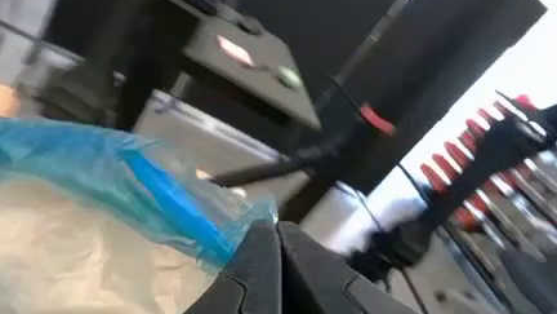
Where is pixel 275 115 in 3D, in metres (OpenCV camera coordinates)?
(-0.010, -0.094, 0.968)

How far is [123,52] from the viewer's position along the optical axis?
495 millimetres

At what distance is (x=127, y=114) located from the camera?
0.992 metres

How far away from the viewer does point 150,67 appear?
94.0cm

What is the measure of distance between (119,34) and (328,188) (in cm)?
37.9

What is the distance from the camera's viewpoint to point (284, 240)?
9.0 centimetres

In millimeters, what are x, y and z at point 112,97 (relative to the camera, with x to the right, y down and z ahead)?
(-210, -75, 513)

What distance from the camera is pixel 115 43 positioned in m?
0.484

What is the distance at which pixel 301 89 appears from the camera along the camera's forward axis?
3.709 ft

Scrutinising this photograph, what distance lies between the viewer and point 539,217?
3.350m

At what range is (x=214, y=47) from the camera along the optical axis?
3.290 feet

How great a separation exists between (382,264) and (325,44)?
6.623 feet

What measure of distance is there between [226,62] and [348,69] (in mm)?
1903

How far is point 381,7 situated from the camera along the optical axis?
257.9 centimetres

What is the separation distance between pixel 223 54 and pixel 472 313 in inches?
104.77

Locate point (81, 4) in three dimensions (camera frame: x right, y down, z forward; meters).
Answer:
(-1.027, -0.794, 2.103)

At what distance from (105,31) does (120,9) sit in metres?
0.032

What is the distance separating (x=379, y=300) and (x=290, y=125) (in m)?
0.920
